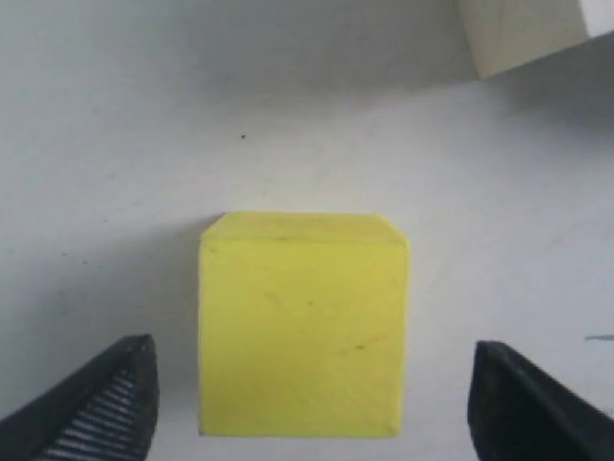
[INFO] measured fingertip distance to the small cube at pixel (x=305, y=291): 2.7 centimeters
